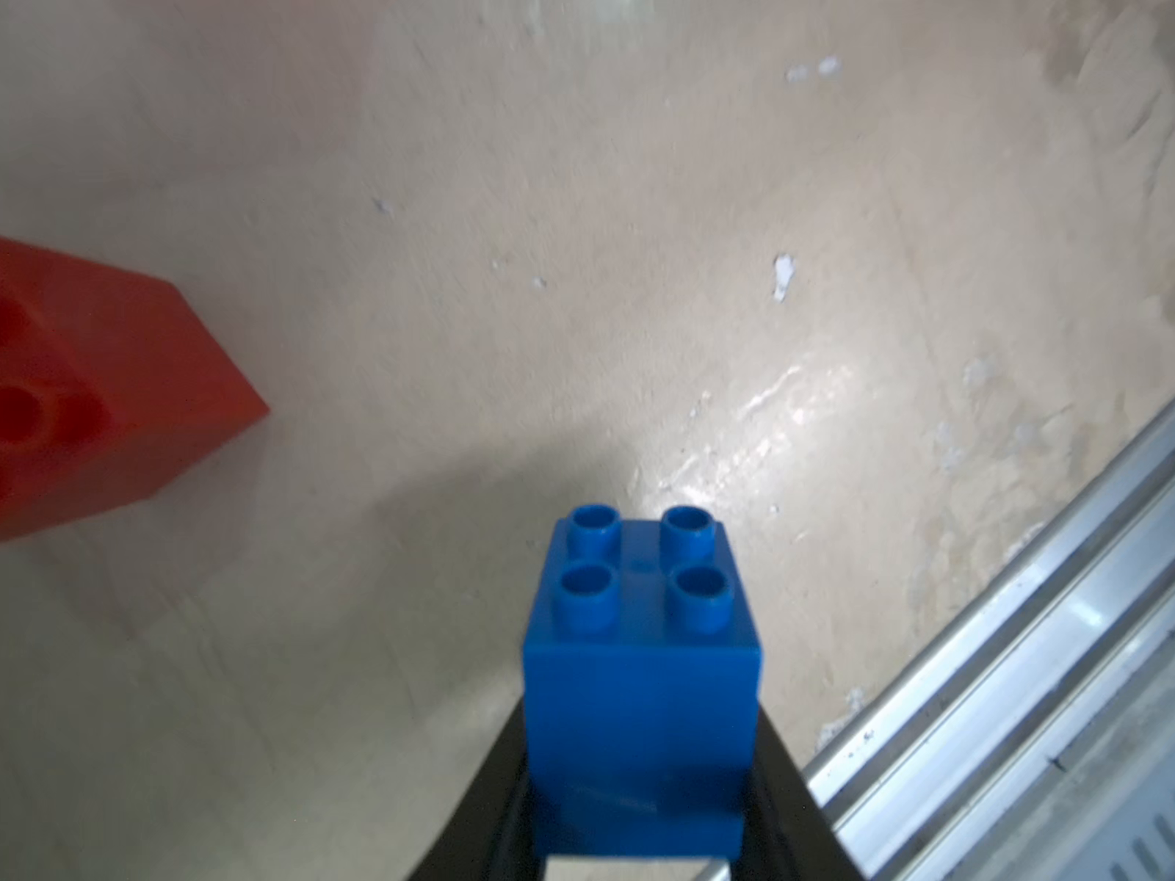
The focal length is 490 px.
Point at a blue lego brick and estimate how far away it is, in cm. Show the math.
Pixel: (640, 637)
Opposite edges: (524, 679), (758, 683)
Size in the image = √((758 - 524)² + (683 - 679)²) = 234 px
True size ≈ 3.1 cm
Depth = focal length · true size / size in the image = 490 · 3.1 / 234 = 6.5 cm
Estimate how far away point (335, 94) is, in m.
0.10
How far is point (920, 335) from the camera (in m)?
0.14
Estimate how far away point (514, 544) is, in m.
0.12
